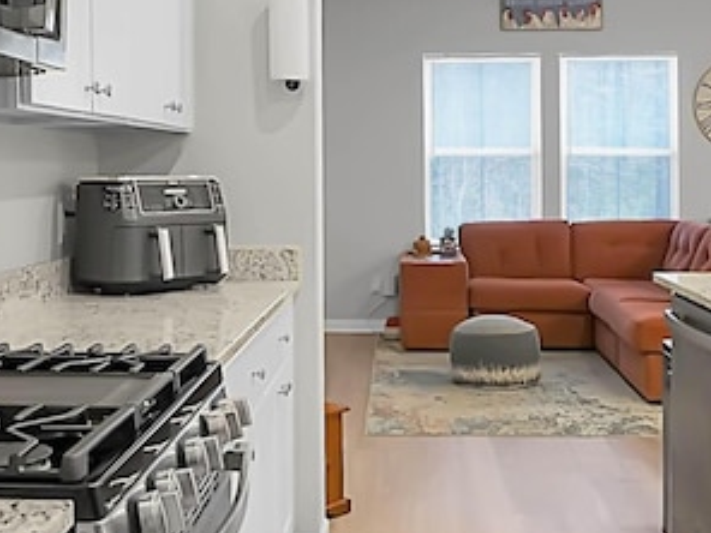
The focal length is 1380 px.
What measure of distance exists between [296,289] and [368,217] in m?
6.32

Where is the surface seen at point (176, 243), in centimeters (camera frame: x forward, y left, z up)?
(368, 48, 6)

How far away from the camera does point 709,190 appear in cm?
1020

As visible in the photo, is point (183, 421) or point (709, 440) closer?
point (183, 421)

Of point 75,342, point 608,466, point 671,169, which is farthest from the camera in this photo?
point 671,169

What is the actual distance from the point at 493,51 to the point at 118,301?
7.16 metres

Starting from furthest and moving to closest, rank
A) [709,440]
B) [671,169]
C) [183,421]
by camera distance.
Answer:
1. [671,169]
2. [709,440]
3. [183,421]

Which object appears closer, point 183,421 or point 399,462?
point 183,421

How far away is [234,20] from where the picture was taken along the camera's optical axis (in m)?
4.09

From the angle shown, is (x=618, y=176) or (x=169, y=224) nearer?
(x=169, y=224)

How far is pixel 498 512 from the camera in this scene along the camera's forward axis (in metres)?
4.86

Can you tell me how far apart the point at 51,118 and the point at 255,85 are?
4.04 feet

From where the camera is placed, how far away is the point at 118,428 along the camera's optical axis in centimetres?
165

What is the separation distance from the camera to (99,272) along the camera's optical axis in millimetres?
3592

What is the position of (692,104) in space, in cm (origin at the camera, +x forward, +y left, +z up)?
(1018, -246, 118)

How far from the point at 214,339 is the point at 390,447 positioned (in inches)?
134

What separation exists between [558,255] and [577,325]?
74 centimetres

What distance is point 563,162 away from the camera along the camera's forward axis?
10321 millimetres

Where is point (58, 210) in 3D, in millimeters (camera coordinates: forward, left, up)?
(3744, 809, 154)

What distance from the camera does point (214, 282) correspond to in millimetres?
3871

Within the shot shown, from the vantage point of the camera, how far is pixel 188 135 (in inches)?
162

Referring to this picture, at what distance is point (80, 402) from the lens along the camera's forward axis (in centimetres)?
192

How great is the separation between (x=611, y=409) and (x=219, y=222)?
12.0ft
